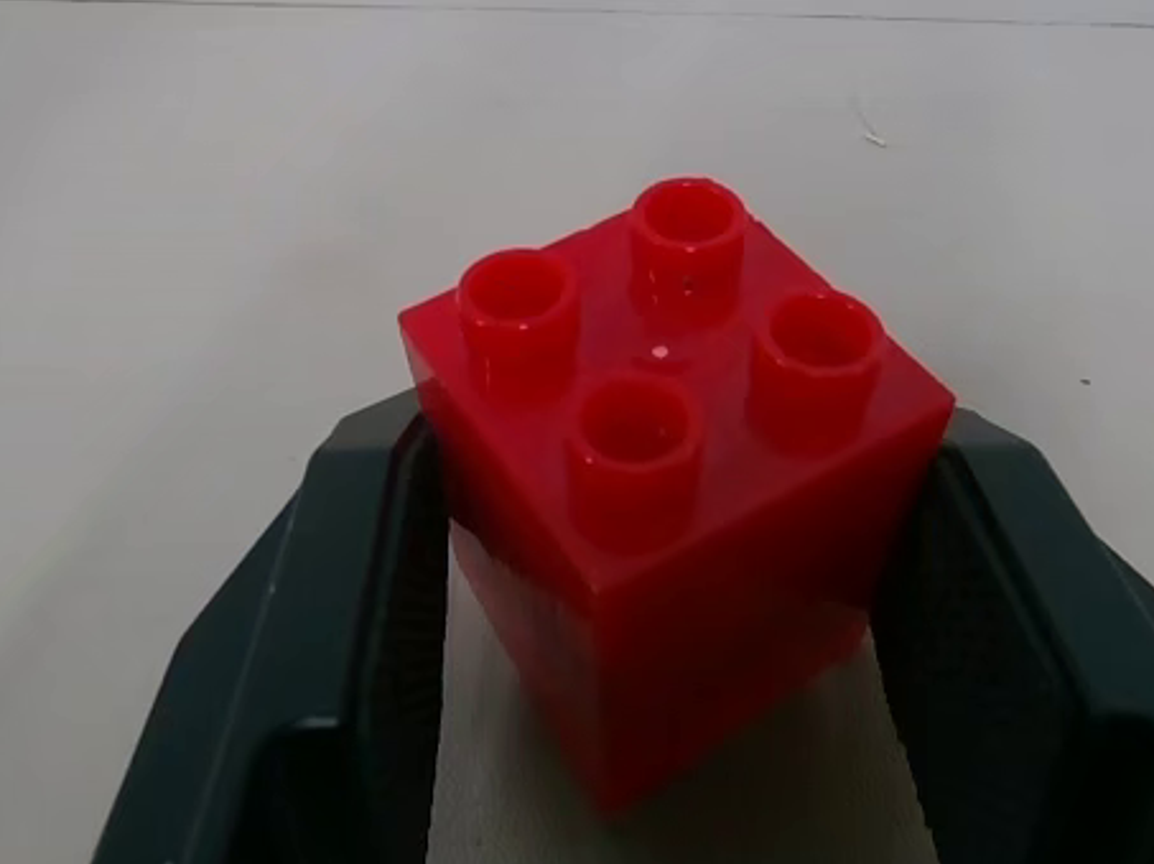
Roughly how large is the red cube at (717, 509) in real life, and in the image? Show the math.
True span ≈ 4.4 cm
Opposite edges: (550, 246), (818, 668)
Span in pixels = sqrt((818 - 550)^2 + (668 - 246)^2) = 500 px
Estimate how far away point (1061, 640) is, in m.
0.061
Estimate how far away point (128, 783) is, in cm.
5.8
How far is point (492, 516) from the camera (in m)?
0.080
